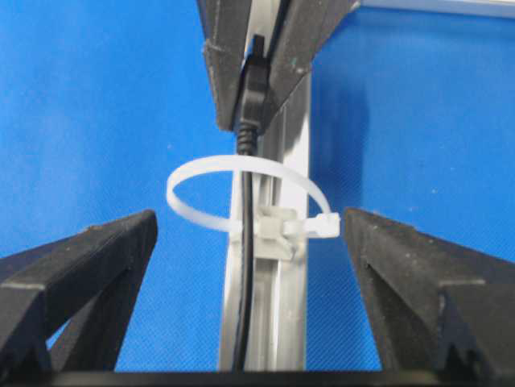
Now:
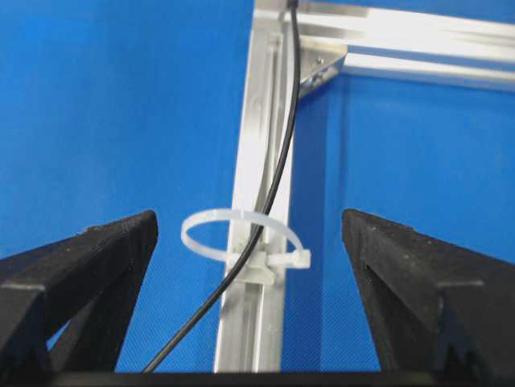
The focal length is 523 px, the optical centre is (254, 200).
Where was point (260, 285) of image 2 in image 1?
[274, 261]
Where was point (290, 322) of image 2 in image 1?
[313, 306]
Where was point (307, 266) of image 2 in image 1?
[335, 235]
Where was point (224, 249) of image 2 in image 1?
[227, 216]
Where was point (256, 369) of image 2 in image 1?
[274, 369]
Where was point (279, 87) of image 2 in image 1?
hidden
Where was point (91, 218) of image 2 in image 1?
[62, 187]
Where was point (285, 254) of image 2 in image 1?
[306, 220]
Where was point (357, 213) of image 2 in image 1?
on the gripper
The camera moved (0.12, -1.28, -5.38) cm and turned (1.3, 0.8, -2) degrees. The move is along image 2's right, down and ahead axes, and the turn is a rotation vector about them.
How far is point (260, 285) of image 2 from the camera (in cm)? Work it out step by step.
Same point in image 1: (274, 261)
Lens distortion: small
Without the rotation = (274, 261) rotated by (-1.3, -0.8, 2) degrees = (264, 274)
Shift in y = 274 − 285 = -11 px
Pixels from centre = 274 − 200 = 74 px
Depth = (focal length × move down − pixels from centre × move ahead) ÷ shift = (523 × (-1.28) − 74 × (-5.38)) ÷ (-11) = (-669.44 − (-398.12)) ÷ (-11) = -271.32 ÷ (-11) = 24.7 cm
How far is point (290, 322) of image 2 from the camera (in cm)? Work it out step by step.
Same point in image 1: (313, 306)
Lens distortion: small
Without the rotation = (313, 306) rotated by (-1.3, -0.8, 2) degrees = (302, 320)
Shift in x = 302 − 290 = 12 px
Pixels from centre = 302 − 254 = 48 px
Depth = (focal length × move right − pixels from centre × move ahead) ÷ shift = (523 × 0.12 − 48 × (-5.38)) ÷ 12 = (62.76 − (-258.24)) ÷ 12 = 321 ÷ 12 = 26.8 cm
